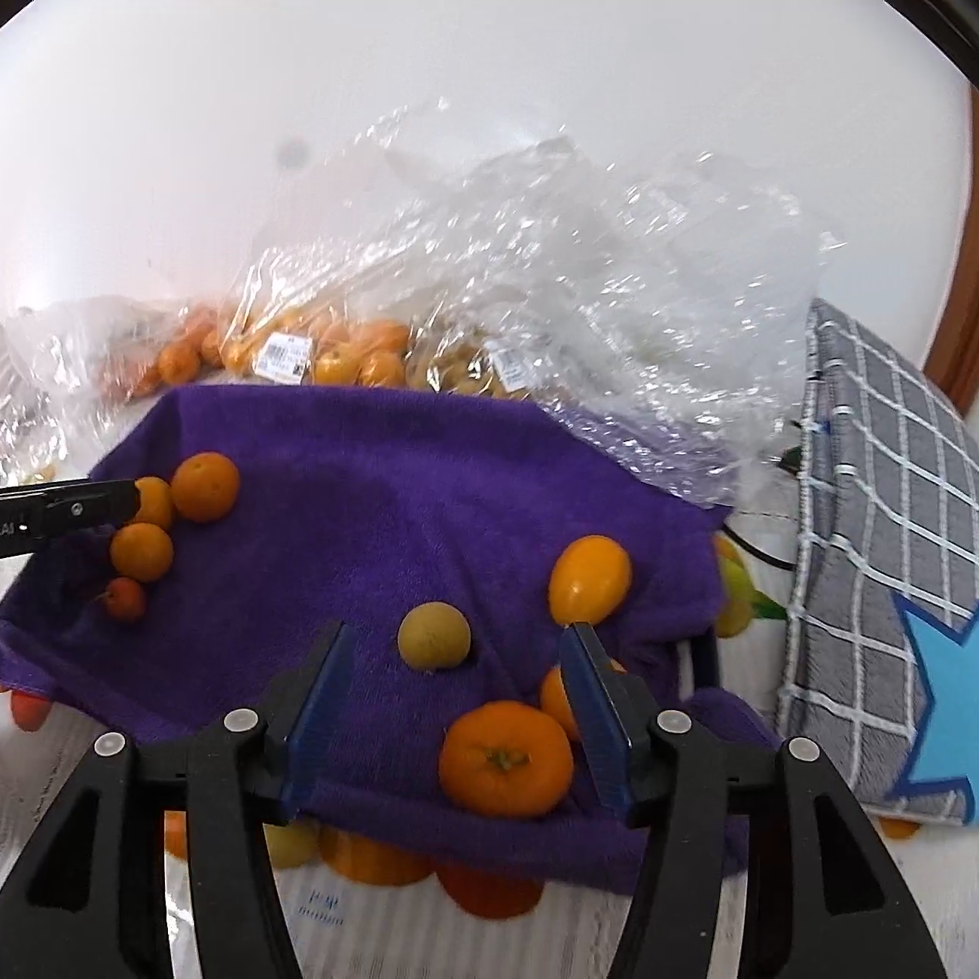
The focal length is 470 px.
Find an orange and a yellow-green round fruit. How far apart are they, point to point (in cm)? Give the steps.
Orange: at (507, 757), depth ≈ 11.9 cm
Yellow-green round fruit: at (434, 635), depth ≈ 16.6 cm
Gap across the image ≈ 3.4 cm
Depth gap = 16.6 − 11.9 = 4.7 cm
Total distance = √(gap across the image² + depth gap²) = √(3.4² + 4.7²) = 5.8 cm
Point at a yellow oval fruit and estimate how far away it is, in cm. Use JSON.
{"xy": [590, 580], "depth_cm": 17.6}
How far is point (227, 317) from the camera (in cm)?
34.3
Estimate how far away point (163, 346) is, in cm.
32.6
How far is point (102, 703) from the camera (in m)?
0.13
